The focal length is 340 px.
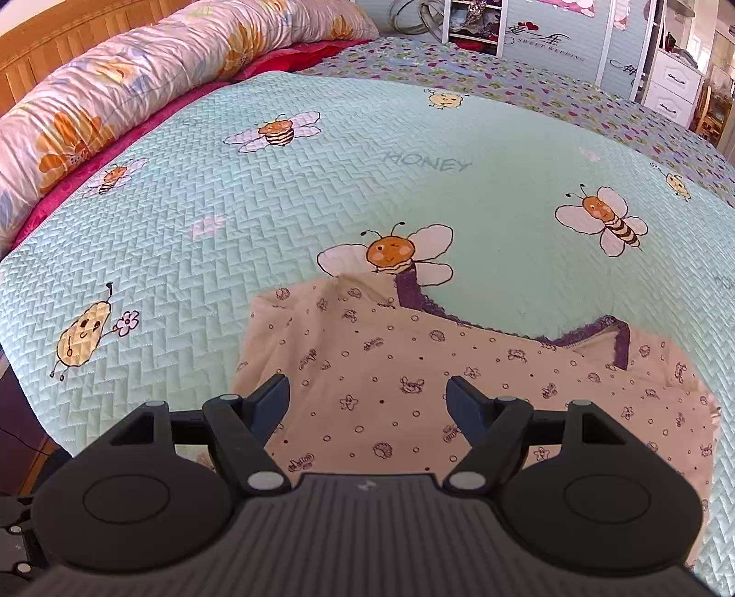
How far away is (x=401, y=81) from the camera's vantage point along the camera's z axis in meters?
0.758

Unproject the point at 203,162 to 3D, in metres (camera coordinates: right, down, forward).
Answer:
(-0.276, -0.231, 0.491)

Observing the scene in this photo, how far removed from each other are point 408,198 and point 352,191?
2.86 inches

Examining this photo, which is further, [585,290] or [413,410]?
[585,290]

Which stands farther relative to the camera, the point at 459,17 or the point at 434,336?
the point at 459,17

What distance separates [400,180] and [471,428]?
39.1 cm

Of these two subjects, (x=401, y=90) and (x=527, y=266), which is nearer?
(x=527, y=266)

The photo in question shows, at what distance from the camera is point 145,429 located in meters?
0.070

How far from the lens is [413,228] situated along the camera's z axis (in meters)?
0.375

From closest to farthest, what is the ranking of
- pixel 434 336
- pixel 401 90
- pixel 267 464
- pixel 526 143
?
1. pixel 267 464
2. pixel 434 336
3. pixel 526 143
4. pixel 401 90

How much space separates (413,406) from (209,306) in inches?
8.52

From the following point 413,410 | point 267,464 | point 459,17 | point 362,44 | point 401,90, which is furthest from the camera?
point 459,17

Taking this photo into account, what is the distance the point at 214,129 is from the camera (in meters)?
0.575

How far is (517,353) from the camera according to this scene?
0.843 ft

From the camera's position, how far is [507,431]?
7.3 cm

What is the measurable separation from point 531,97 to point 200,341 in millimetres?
946

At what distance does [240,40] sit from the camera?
0.657 metres

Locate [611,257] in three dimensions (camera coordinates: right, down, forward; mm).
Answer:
(301, -53, 347)

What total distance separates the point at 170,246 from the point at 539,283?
42.6 centimetres

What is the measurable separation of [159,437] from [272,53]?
3.594ft

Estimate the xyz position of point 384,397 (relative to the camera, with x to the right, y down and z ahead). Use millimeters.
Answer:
(11, 68, 237)

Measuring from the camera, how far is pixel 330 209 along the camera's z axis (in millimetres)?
402

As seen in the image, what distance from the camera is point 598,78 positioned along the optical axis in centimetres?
144.5
